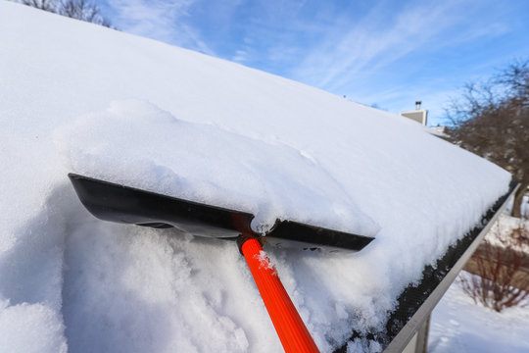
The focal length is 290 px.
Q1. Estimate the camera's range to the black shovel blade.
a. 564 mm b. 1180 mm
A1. a. 564 mm

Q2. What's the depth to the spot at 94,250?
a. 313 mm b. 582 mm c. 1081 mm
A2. b. 582 mm

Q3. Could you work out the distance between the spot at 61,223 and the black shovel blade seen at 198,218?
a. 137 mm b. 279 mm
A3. b. 279 mm

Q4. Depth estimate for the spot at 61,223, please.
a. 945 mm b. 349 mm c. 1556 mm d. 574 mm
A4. d. 574 mm

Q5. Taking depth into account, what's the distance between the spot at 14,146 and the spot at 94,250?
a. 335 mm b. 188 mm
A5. a. 335 mm

